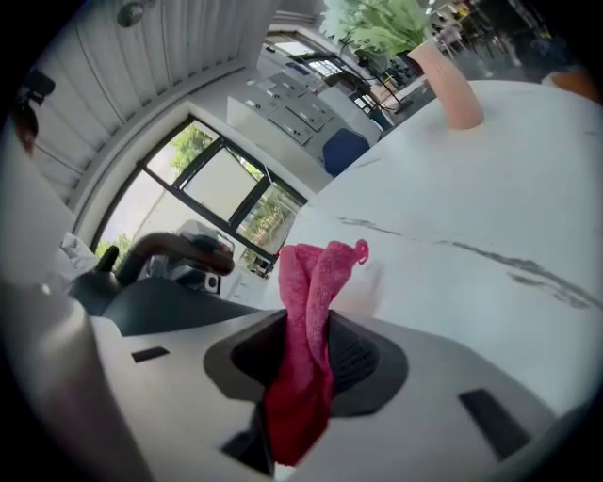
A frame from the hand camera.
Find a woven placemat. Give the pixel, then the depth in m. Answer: Woven placemat not visible.
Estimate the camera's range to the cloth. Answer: 0.090 m.
